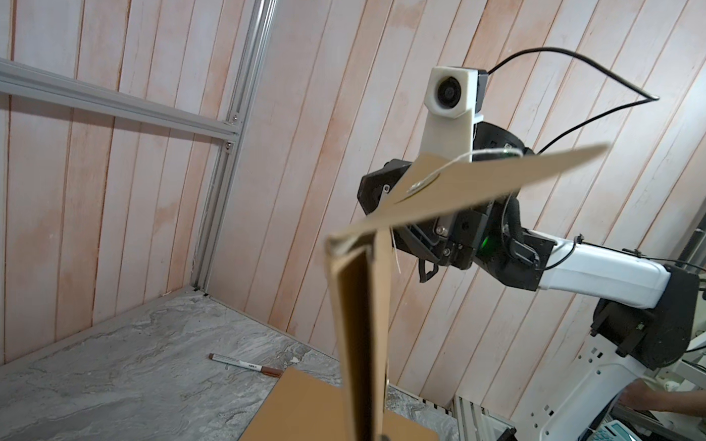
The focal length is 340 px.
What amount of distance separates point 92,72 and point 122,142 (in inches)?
4.11

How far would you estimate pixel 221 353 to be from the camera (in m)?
0.65

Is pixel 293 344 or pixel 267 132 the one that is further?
pixel 267 132

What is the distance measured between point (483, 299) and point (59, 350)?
81.2 centimetres

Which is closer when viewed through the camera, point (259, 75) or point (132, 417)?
point (132, 417)

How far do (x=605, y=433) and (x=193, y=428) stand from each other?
39.90 inches

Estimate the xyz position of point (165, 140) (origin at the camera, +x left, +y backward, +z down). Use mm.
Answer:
(354, -685, -138)

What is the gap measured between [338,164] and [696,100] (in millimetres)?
734

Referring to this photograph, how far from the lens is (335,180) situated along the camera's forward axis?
2.715 ft

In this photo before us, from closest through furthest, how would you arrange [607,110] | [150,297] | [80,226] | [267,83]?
[80,226] < [607,110] < [150,297] < [267,83]

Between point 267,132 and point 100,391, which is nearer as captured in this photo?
point 100,391

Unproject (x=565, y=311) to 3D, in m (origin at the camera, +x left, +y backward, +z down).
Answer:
(-0.495, -0.746, 0.198)

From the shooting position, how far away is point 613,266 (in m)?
0.39

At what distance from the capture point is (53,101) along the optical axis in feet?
1.52

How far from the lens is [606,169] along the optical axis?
2.314 ft

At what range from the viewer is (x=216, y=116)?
2.616 feet

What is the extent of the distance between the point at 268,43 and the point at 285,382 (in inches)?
27.25

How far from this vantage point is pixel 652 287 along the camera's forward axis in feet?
1.29

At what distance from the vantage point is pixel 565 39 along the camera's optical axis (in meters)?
0.71

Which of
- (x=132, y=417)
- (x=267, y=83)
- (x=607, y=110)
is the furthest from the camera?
(x=267, y=83)

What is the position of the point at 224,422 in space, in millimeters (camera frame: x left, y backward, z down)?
(199, -510, 296)

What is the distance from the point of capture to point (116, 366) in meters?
0.55

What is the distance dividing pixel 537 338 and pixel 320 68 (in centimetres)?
77.5
